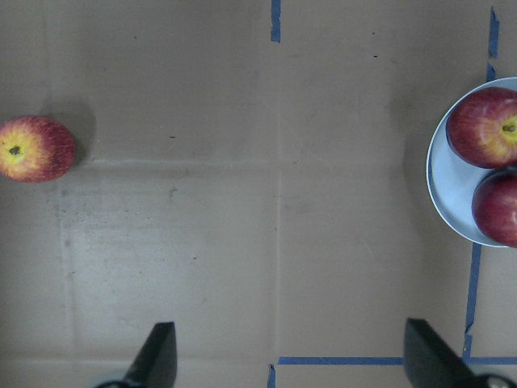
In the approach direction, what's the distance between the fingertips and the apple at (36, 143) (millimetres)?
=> roughly 211 millimetres
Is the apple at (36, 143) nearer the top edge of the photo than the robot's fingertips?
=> yes
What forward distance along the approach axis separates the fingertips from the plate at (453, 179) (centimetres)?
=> roughly 26.2 centimetres
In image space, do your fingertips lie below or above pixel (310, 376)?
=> above
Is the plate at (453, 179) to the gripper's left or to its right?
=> right
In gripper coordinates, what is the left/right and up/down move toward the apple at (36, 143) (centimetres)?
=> left by 23.1 centimetres, up by 8.6 centimetres
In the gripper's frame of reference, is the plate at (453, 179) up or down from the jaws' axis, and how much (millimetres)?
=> up by 48 millimetres
